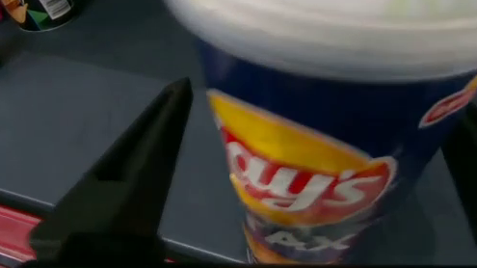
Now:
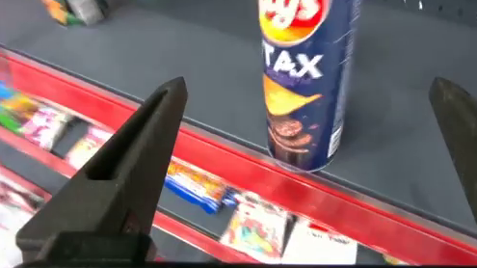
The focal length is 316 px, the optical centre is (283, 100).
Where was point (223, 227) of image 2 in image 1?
out of view
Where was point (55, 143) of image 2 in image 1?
out of view
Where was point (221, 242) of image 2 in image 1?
out of view
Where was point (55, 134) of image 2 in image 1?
out of view
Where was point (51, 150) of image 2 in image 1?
out of view
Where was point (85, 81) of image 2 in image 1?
out of view
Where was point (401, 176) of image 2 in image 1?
out of view
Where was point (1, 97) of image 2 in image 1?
out of view
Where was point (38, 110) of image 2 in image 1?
out of view
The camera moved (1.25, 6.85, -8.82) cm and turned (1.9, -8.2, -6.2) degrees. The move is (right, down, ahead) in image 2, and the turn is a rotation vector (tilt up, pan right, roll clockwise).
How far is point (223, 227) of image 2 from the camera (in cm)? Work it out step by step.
Match in image 1: out of view, so can't triangulate
Estimated depth ~ 63.4 cm
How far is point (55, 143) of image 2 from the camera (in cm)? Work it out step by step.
Match in image 1: out of view, so can't triangulate
Estimated depth ~ 77.8 cm
